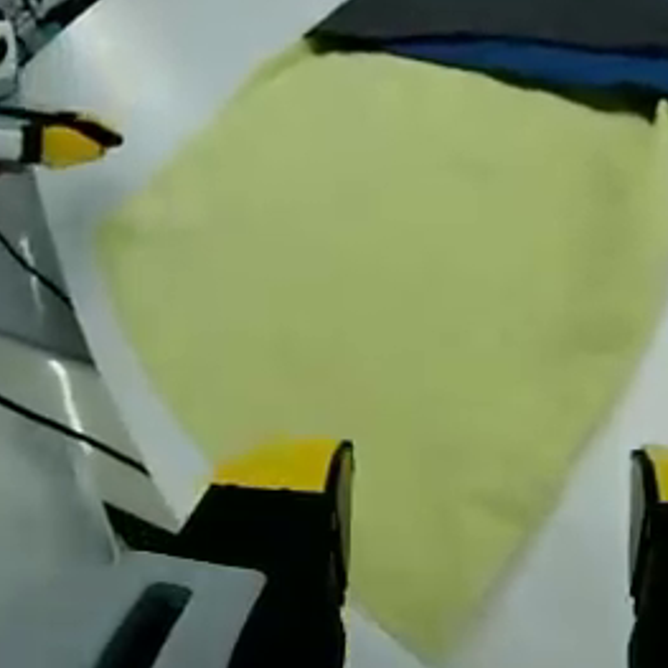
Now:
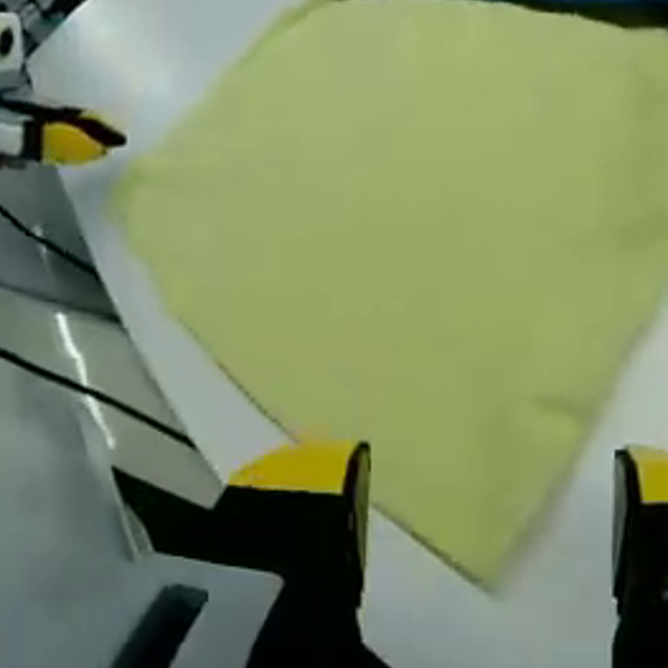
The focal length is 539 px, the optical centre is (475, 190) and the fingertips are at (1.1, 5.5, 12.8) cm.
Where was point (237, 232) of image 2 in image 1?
[215, 295]
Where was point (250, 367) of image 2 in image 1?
[218, 433]
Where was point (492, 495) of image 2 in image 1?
[444, 582]
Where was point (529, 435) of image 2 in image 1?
[477, 526]
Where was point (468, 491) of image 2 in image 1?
[420, 575]
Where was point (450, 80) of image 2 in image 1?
[421, 159]
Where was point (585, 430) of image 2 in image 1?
[532, 525]
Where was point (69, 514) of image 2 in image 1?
[62, 543]
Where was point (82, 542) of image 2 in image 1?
[72, 564]
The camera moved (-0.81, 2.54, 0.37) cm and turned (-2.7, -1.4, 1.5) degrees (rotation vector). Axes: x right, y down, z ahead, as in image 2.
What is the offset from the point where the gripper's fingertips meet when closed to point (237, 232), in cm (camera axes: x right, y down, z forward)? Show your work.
In image 1: (215, 295)
Lens distortion: too large to triangulate
Depth ≈ 24.8 cm
Right of the camera ≈ -11.8 cm
Down from the camera ≈ 2.1 cm
Offset = (right, down, depth) - fingertips = (-11.8, 2.1, 24.8) - (1.1, 5.5, 12.8) = (-12.9, -3.4, 12.0) cm
Between the fingers? no
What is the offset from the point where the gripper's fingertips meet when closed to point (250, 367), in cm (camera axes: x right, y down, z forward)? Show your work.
In image 1: (218, 433)
Lens distortion: too large to triangulate
Depth ≈ 19.5 cm
Right of the camera ≈ -9.1 cm
Down from the camera ≈ 7.1 cm
Offset = (right, down, depth) - fingertips = (-9.1, 7.1, 19.5) - (1.1, 5.5, 12.8) = (-10.2, 1.6, 6.7) cm
Between the fingers? no
